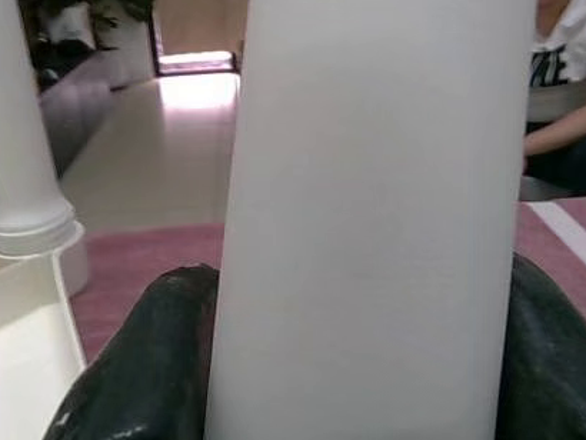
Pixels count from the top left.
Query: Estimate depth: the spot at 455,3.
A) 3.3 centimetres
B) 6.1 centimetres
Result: B
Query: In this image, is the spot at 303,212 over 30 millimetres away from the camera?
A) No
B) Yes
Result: B
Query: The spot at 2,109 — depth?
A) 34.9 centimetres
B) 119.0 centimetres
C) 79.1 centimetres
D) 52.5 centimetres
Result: A
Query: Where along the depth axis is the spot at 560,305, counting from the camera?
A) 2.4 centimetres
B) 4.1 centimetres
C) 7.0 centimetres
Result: C
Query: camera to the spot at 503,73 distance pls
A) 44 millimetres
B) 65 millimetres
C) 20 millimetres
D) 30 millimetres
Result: B
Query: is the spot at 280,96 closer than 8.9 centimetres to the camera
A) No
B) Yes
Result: B
